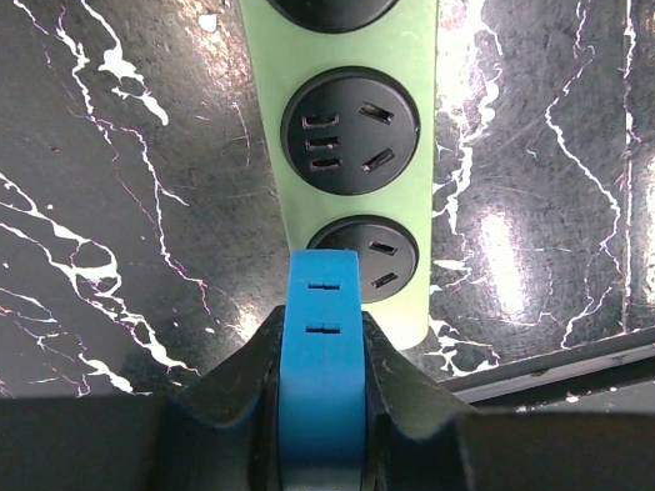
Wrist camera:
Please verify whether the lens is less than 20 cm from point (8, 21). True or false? True
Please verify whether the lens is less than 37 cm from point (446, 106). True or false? True
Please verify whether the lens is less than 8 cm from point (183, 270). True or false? False
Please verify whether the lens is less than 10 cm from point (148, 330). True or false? False
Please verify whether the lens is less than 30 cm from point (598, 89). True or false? True
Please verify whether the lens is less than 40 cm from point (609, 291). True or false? True
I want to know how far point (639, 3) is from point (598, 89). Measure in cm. Roughly 2.5 cm in a straight line.
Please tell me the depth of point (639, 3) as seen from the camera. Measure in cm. Roughly 13.7 cm from the viewpoint.
